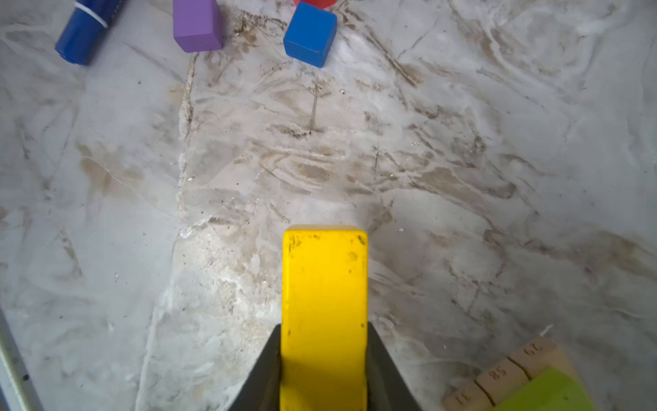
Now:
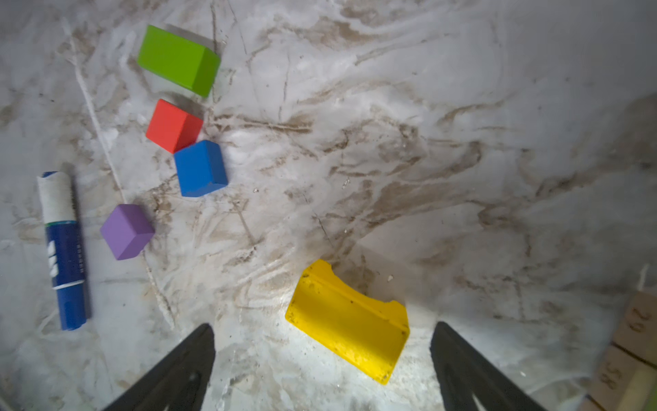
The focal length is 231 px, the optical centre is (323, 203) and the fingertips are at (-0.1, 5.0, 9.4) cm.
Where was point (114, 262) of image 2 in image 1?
[158, 38]
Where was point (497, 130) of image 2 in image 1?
[530, 188]
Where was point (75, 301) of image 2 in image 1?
[86, 36]
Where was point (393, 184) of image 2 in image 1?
[446, 170]
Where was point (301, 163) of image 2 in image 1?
[393, 102]
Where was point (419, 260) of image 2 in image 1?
[429, 232]
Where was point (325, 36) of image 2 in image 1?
[470, 34]
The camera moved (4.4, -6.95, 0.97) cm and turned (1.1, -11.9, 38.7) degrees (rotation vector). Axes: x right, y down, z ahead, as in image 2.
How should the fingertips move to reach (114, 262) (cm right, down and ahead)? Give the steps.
Same point in image 1: (158, 38)
Lens distortion: small, but non-square pixels can throw off triangulation
Depth by eye: about 20.0 cm
Right of the camera: about -18.1 cm
Down from the camera: about 4.8 cm
Offset = (right, down, depth) - fingertips = (-18.1, 4.8, 20.0) - (-0.1, 5.0, 9.4) = (-18.0, -0.2, 10.6) cm
Between the fingers? no
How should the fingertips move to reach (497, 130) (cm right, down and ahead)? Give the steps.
Same point in image 1: (530, 188)
Lens distortion: small
Corrected for the turn = (530, 188) rotated by (-1.1, 11.9, -38.7) degrees = (559, 17)
Parallax in y = 17 - 130 = -113 px
Pixels from centre = 17 - 203 = -186 px
Depth = (focal length * move down - pixels from centre * move ahead) / parallax = (231 * (-6.95) - (-186) * 0.97) / (-113) = (-1605.45 - (-180.42)) / (-113) = -1425.03 / (-113) = 12.6 cm
Right of the camera: about 9.5 cm
Down from the camera: about -3.7 cm
Offset = (right, down, depth) - fingertips = (9.5, -3.7, 12.6) - (-0.1, 5.0, 9.4) = (9.6, -8.7, 3.2) cm
Between the fingers? no
